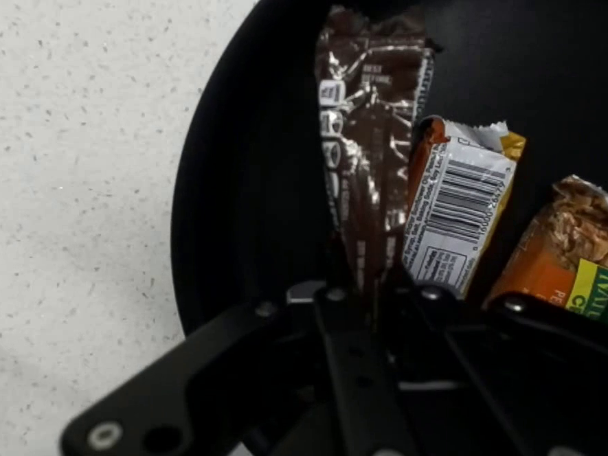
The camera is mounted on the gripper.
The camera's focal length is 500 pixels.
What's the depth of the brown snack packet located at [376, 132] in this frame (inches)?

5.4 inches.

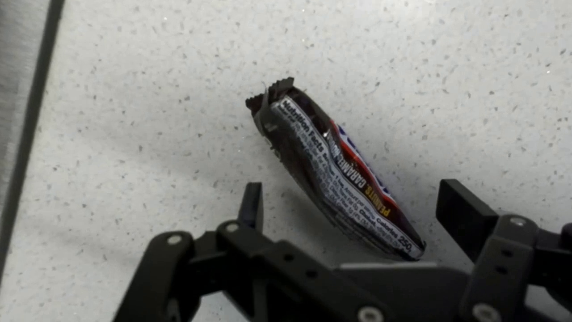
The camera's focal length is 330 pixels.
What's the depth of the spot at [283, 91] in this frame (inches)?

6.1 inches.

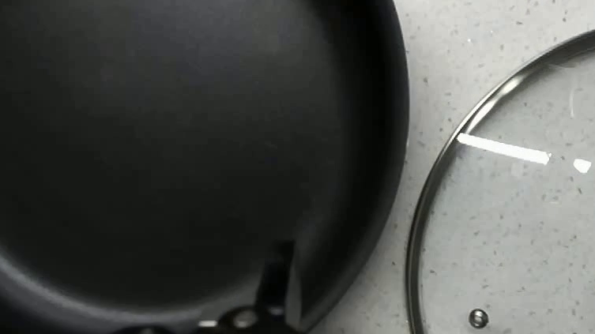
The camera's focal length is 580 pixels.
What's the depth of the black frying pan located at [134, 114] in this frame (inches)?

12.6 inches.

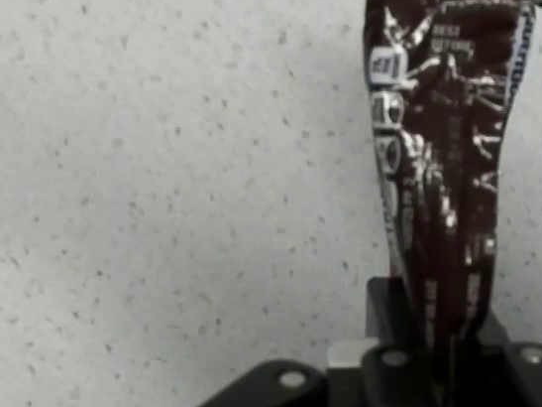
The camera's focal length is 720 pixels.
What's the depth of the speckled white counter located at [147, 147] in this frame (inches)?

9.9 inches.

